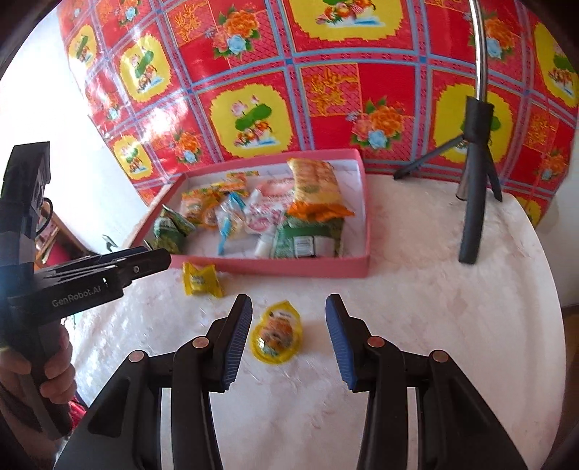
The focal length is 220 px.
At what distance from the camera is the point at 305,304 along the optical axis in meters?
0.177

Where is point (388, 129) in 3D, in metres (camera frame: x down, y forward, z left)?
(-0.133, 0.220, -0.116)

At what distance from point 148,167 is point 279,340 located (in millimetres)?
420

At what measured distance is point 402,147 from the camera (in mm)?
233

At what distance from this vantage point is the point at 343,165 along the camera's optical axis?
0.902 feet

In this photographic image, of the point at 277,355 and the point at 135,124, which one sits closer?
the point at 277,355

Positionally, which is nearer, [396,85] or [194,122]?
[396,85]

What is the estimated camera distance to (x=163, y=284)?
0.222 m

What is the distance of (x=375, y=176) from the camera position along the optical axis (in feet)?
0.878

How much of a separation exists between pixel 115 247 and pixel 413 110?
3.911 ft

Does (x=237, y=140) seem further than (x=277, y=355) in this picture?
Yes

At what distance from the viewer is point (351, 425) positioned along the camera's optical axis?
0.353ft

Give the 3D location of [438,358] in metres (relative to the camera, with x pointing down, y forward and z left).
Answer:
(0.043, 0.060, -0.055)

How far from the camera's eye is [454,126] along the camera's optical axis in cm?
18.1

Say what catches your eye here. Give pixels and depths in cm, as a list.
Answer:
- tripod (474,202): 14.8 cm
- yellow jelly cup (277,332): 14.8 cm

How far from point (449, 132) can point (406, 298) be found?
0.663 feet

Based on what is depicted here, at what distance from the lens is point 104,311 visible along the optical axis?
21.0 cm

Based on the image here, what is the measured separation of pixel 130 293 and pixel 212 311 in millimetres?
136
